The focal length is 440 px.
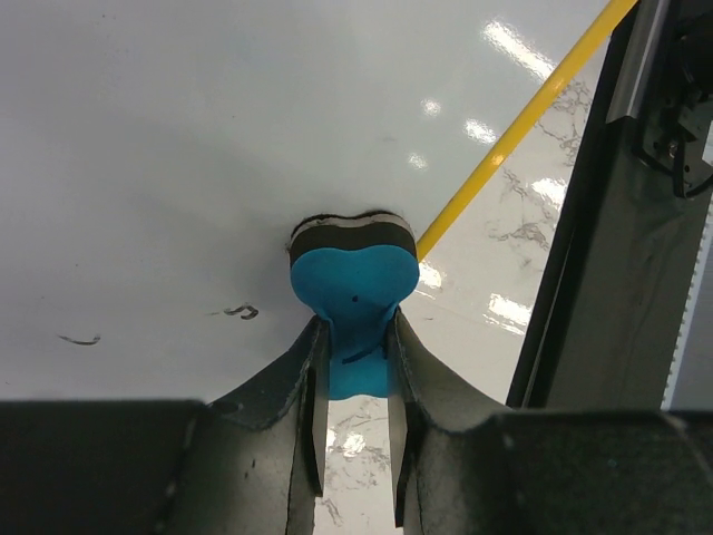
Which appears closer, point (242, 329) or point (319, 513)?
point (242, 329)

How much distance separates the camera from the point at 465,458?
0.153ft

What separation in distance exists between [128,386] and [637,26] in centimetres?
43.1

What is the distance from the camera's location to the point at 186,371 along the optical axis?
170 mm

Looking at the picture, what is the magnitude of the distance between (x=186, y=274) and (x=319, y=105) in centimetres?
7.1

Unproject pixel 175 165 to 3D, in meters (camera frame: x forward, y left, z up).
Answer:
(0.124, 0.054, 0.030)

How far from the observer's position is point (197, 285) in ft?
0.478

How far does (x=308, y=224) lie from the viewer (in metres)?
0.132

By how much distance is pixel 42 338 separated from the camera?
14.7 centimetres

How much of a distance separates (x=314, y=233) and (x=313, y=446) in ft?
0.190

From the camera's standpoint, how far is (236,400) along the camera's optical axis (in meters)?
0.079

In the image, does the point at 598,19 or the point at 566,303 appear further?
the point at 566,303

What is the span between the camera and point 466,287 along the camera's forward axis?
0.932 ft

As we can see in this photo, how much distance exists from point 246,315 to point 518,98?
0.364 ft

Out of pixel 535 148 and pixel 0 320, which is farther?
pixel 535 148

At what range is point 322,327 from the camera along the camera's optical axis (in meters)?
0.132

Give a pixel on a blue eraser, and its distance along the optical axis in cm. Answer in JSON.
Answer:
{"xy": [354, 273], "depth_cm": 12.7}

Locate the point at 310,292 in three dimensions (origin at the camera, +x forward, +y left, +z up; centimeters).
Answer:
(13.1, 1.6, -0.7)
